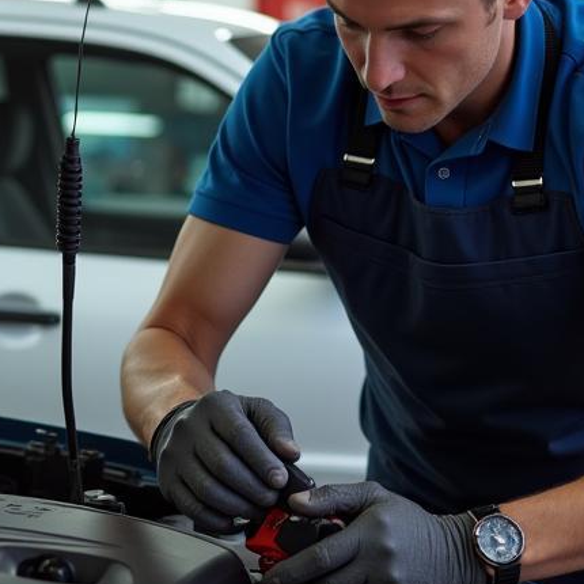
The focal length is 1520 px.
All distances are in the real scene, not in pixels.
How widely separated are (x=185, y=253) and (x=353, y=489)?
617 mm

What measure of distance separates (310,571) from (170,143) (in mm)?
2553

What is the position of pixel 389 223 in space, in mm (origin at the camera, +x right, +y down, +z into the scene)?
(122, -87, 1930)

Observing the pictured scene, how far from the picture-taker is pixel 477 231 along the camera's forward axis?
1.85m

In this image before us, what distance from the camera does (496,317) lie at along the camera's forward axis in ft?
6.09

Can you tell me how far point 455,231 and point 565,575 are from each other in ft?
1.42

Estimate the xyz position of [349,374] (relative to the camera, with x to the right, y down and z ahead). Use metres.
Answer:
(0.12, 0.17, 3.23)

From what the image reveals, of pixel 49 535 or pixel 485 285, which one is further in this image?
pixel 485 285

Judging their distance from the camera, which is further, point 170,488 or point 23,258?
point 23,258

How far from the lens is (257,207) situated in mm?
2037

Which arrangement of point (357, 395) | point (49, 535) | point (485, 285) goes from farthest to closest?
point (357, 395) > point (485, 285) > point (49, 535)

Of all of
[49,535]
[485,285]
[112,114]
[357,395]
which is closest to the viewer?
[49,535]

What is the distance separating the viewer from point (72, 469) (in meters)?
1.85

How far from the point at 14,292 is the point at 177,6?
96 centimetres

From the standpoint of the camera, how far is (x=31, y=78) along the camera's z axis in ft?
11.8

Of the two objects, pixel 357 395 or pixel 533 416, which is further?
pixel 357 395

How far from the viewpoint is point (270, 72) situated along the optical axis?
2.04 metres

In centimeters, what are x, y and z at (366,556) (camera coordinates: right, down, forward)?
(7, 25, 146)

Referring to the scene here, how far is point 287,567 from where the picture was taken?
1.46 metres

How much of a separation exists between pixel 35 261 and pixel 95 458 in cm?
142

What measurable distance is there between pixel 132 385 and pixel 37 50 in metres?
1.78

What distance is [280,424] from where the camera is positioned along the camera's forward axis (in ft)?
5.36

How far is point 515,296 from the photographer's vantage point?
1842mm
